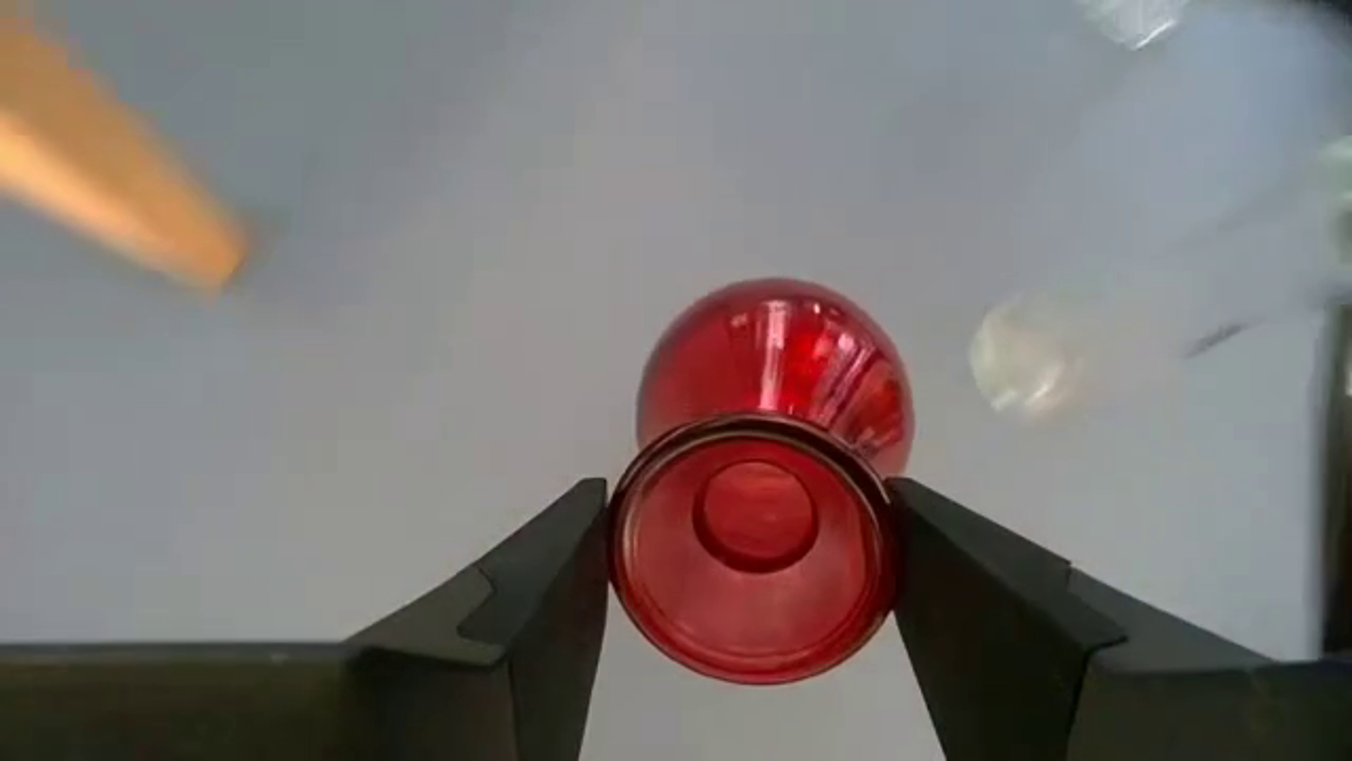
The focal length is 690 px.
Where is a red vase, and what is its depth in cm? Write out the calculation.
Position in the image: (753, 552)
Opposite edges: (630, 466), (886, 494)
Apparent size = √((886 − 630)² + (494 − 466)²) = 258 px
Actual size ≈ 3.5 cm
Distance = focal length × actual size ÷ apparent size = 690 × 3.5 ÷ 258 = 9.4 cm
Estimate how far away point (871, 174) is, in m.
0.322
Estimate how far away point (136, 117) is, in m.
0.258
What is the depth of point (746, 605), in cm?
9.8
